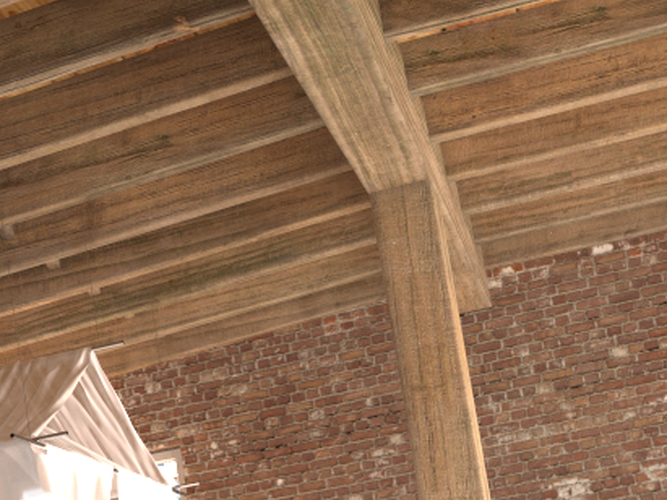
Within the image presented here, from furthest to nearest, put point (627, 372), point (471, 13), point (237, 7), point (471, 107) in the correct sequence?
point (627, 372)
point (471, 107)
point (471, 13)
point (237, 7)

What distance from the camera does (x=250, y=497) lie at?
9.20 m

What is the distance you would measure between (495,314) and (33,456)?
4082 millimetres

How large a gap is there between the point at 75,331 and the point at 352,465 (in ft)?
6.44

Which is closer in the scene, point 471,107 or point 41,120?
point 41,120

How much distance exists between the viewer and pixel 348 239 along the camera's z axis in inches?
324

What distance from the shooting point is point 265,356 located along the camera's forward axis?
9441mm

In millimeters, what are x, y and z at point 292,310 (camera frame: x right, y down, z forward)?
(-267, 396, 9426)

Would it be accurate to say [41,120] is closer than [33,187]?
Yes

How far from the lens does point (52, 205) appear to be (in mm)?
6716

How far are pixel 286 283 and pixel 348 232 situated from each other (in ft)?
2.57

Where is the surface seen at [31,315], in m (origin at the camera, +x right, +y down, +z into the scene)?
(-1.80, 0.38, 8.53)

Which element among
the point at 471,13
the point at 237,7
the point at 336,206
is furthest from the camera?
the point at 336,206

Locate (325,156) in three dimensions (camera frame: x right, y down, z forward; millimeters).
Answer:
(-47, -437, 7111)

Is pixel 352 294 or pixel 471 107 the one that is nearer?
pixel 471 107

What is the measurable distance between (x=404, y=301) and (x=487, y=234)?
2173 millimetres

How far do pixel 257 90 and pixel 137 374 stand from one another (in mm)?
3476

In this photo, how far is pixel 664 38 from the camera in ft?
22.6

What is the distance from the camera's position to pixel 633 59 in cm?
690

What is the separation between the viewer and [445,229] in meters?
7.47

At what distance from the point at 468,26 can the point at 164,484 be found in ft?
9.23

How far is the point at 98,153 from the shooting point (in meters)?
6.72

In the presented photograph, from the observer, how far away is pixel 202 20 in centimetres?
545
